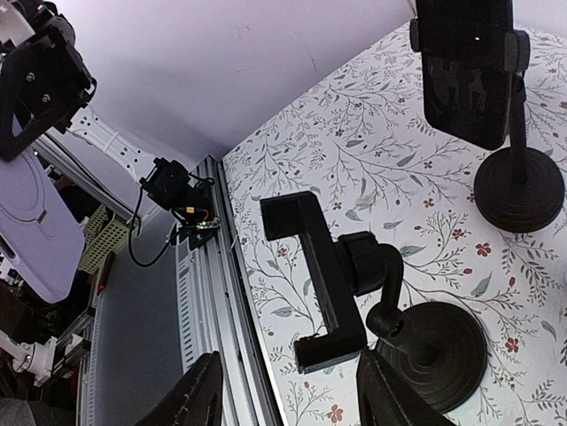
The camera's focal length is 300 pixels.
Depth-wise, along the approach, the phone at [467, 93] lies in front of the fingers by 12.2 centimetres.
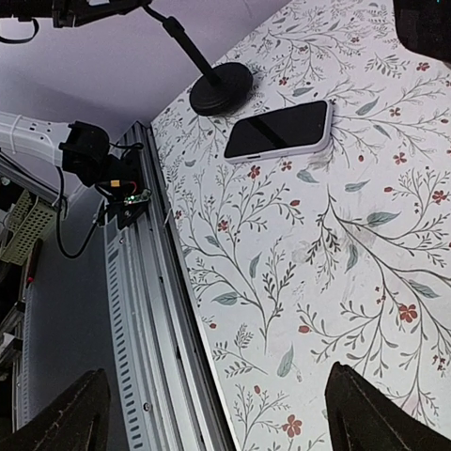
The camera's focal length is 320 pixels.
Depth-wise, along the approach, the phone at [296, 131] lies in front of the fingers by 30.9 centimetres.
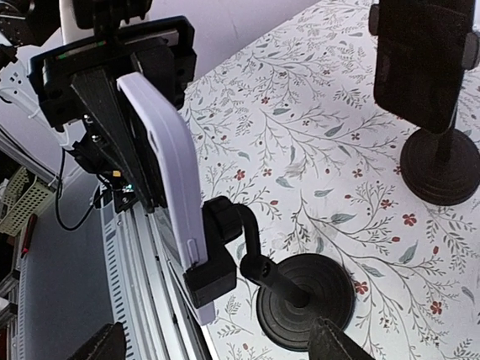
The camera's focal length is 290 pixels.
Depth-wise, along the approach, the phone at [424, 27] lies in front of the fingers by 10.2 centimetres.
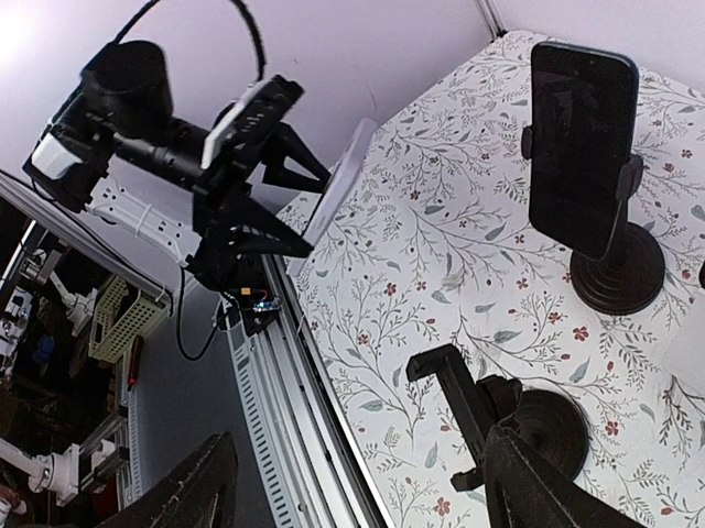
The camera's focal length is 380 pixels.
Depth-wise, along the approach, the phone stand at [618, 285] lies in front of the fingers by 21.6 centimetres.
